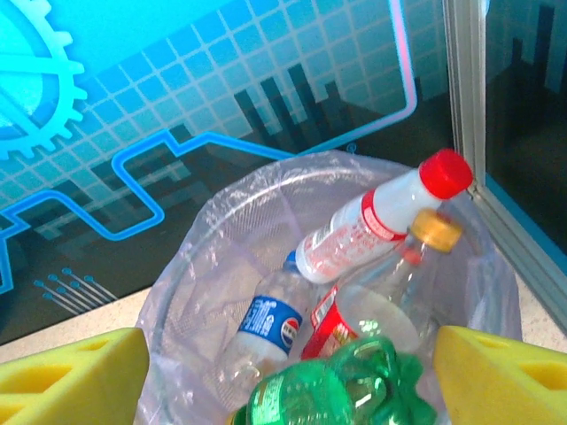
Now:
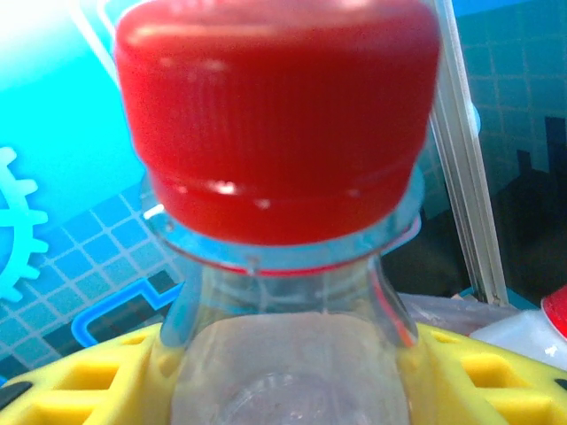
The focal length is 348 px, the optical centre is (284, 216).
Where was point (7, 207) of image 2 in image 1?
[50, 56]
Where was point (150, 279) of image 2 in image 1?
[171, 130]
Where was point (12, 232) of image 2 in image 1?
[57, 79]
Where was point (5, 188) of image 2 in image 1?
[46, 38]
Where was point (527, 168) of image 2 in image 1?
[517, 58]
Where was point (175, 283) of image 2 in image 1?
[192, 136]
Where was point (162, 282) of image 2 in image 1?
[181, 134]
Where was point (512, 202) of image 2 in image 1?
[502, 91]
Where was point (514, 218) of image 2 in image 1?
[501, 107]
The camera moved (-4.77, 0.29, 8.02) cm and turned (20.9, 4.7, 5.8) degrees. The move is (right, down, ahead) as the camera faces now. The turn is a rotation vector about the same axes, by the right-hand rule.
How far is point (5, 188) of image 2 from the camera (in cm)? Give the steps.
In image 1: (46, 38)
Lens distortion: small
Without the rotation = (46, 38) rotated by (-20.9, -4.7, -5.8) degrees = (18, 197)
Shift in x = 18 - 5 = 13 px
Pixels from centre = 18 - 284 = -266 px
Depth = (focal length · move right - pixels from centre · move ahead) / shift = (348 · (-4.77) - (-266) · 8.02) / 13 = (-1659.96 - (-2133.32)) / 13 = 473.36 / 13 = 36.4 cm
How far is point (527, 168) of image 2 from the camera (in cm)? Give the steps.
In image 1: (517, 58)
Lens distortion: small
Without the rotation = (517, 58) rotated by (-20.9, -4.7, -5.8) degrees = (450, 180)
Shift in x = 450 - 527 = -77 px
Pixels from centre = 450 - 284 = 166 px
Depth = (focal length · move right - pixels from centre · move ahead) / shift = (348 · (-4.77) - 166 · 8.02) / (-77) = (-1659.96 - 1331.32) / (-77) = -2991.28 / (-77) = 38.8 cm
